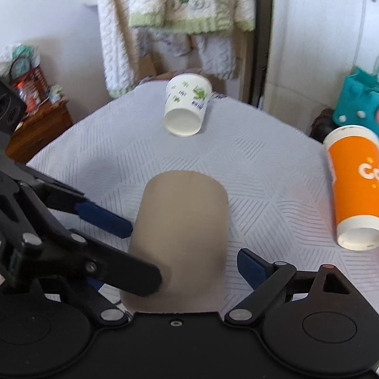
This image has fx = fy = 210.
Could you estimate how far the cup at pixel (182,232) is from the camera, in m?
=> 0.121 meters.
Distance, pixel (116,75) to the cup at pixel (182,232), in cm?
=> Looks like 90.2 centimeters.
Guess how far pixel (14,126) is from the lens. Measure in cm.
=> The camera is 14.3 centimeters from pixel (14,126).
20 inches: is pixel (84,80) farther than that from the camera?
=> Yes
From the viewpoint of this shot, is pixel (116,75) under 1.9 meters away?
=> Yes
